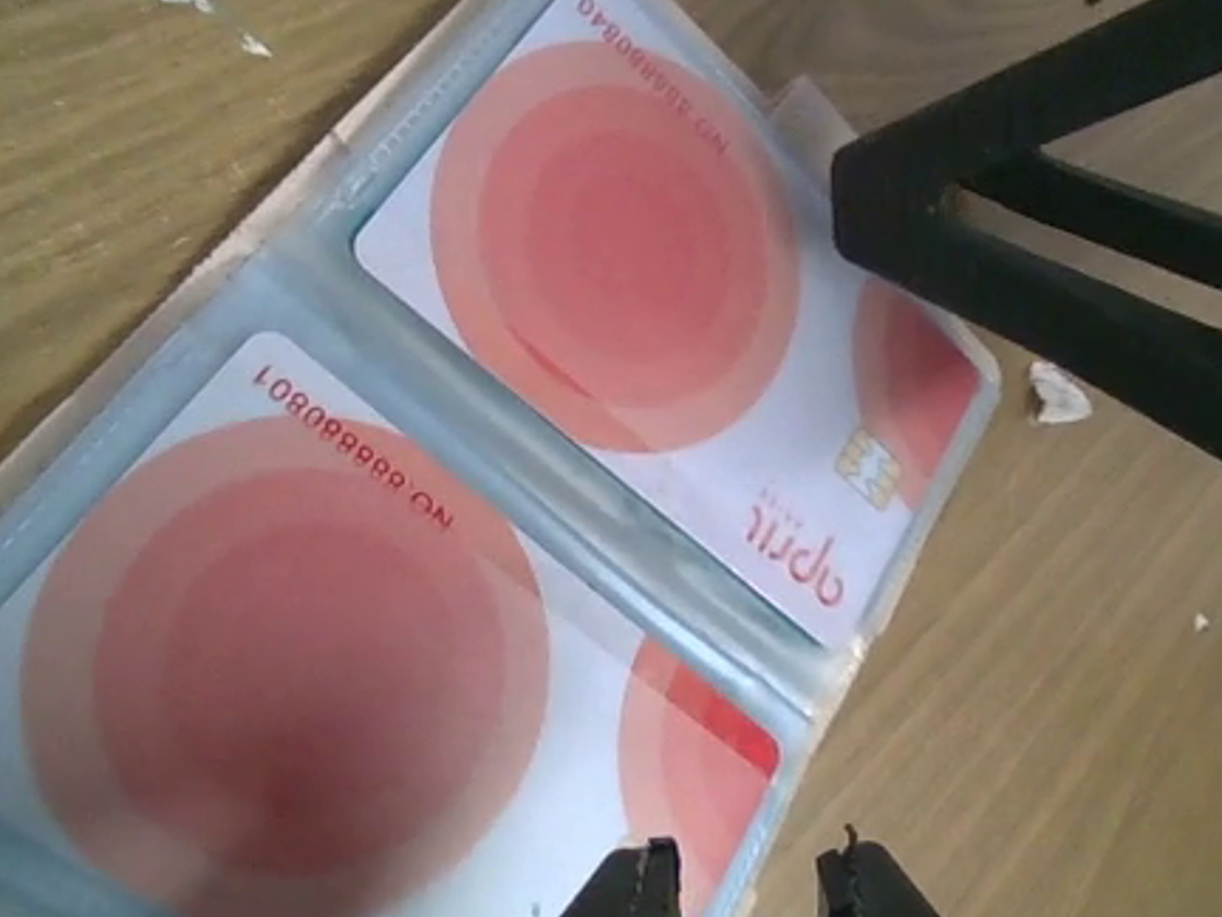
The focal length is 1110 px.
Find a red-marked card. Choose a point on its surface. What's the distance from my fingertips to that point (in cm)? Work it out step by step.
Where the fingertips would meet: at (748, 916), depth ≈ 9.5 cm
Red-marked card: at (609, 236), depth ≈ 15.0 cm
Ahead = object depth - fingertip depth = 15.0 - 9.5 = 5.5 cm
Right of the fingertips ≈ -1.8 cm
Down from the fingertips ≈ -7.2 cm
Straight-line distance = √(ahead² + right² + down²) = √(5.5² + (-1.8)² + (-7.2)²) = 9.2 cm
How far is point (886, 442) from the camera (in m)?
0.174
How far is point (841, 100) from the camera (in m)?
0.191
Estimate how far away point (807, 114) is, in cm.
18.4
